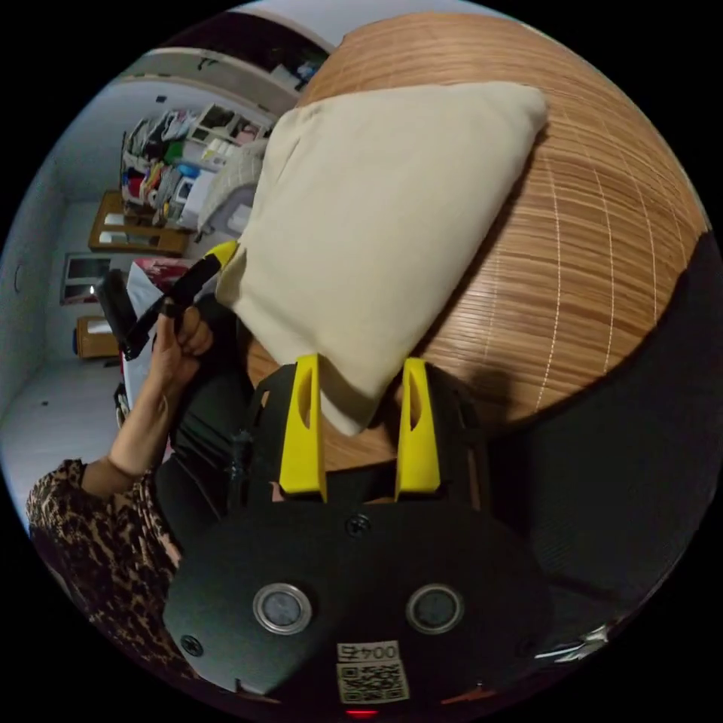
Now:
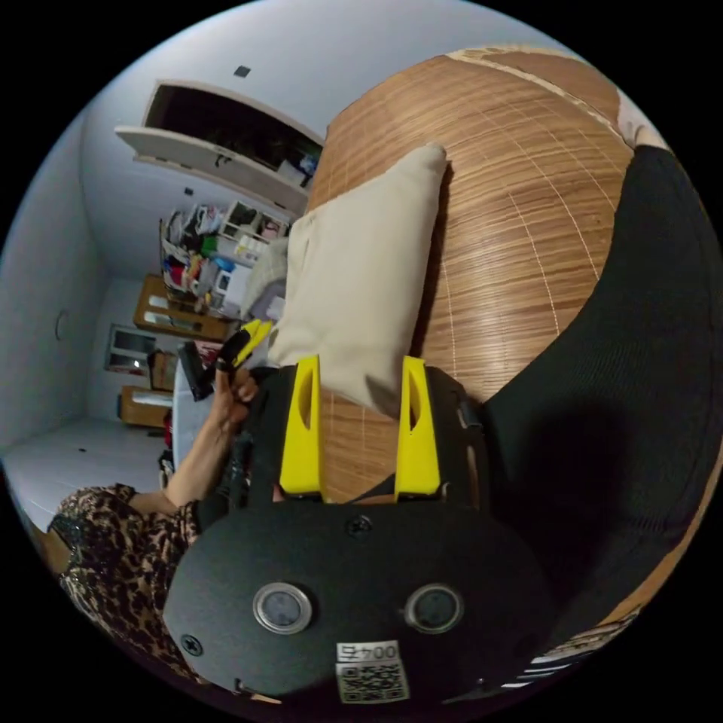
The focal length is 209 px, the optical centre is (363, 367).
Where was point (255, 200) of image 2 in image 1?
[236, 103]
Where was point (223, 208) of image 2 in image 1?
[196, 111]
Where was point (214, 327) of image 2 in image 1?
[171, 239]
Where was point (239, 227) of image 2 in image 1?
[211, 130]
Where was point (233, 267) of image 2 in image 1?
[197, 174]
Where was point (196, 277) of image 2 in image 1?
[156, 187]
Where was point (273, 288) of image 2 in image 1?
[239, 194]
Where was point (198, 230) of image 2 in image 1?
[164, 137]
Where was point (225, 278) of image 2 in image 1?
[187, 185]
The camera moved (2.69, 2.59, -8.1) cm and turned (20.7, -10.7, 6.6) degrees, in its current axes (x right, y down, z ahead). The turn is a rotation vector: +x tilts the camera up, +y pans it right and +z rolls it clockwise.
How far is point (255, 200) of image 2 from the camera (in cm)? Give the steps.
Match in image 1: (236, 103)
Lens distortion: too large to triangulate
Estimated depth ≈ 171.3 cm
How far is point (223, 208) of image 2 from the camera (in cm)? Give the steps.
Match in image 1: (196, 111)
Lens distortion: too large to triangulate
Estimated depth ≈ 165.2 cm
